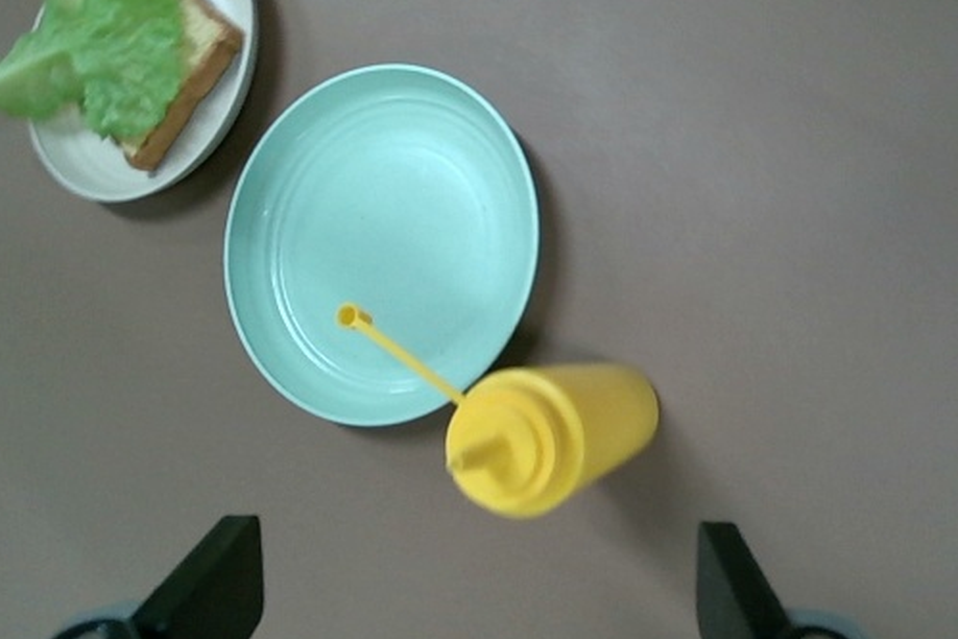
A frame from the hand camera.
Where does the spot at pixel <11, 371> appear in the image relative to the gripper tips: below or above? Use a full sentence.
In the image, the spot at pixel <11, 371> is above the gripper tips.
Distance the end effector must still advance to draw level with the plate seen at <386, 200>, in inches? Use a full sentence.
The axial distance from the jaws to the plate seen at <386, 200> is 11 in.
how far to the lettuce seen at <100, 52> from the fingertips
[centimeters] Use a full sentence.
From the end effector fingertips to the lettuce seen at <100, 52> it is 45 cm.
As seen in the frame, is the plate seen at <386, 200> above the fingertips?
Yes.
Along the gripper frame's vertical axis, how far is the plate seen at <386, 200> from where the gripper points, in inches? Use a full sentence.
The up/down move of the end effector in its own frame that lines it up with the plate seen at <386, 200> is 3 in up.
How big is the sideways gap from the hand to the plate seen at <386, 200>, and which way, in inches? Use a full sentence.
Seen from the wrist camera, the plate seen at <386, 200> is offset from the fingertips by 3 in left.
